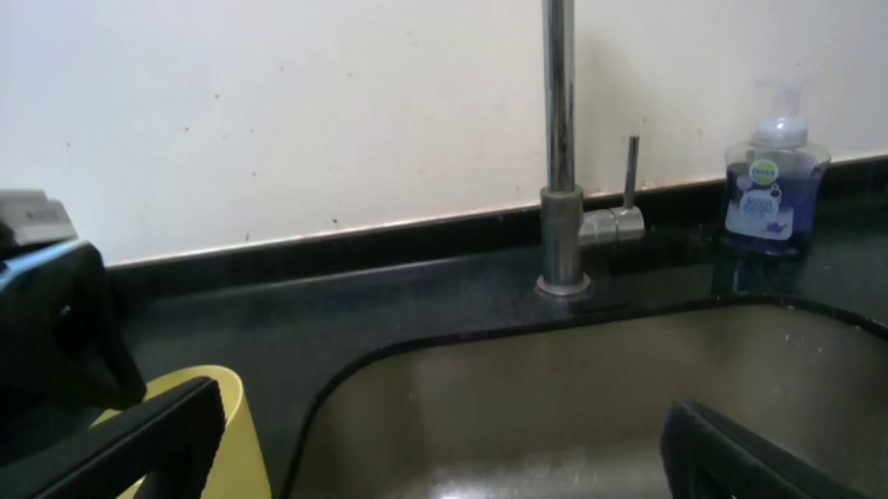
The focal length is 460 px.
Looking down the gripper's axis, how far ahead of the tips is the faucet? 0.297m
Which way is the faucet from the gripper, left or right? right
